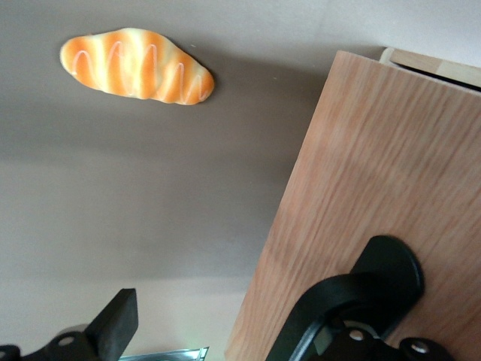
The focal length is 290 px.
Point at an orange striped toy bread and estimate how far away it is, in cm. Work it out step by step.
Location: (140, 65)
Opposite edges: (133, 97), (143, 29)
Size in pixels = sqrt((143 - 133)^2 + (97 - 29)^2) = 69 px
Physical size ≈ 6.0 cm
Depth = focal length * physical size / size in pixels = 290 * 6.0 / 69 = 25.2 cm
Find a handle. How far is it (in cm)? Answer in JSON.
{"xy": [387, 267], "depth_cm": 12.3}
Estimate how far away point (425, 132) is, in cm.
11.6
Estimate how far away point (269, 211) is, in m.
0.439
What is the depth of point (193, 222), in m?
0.414
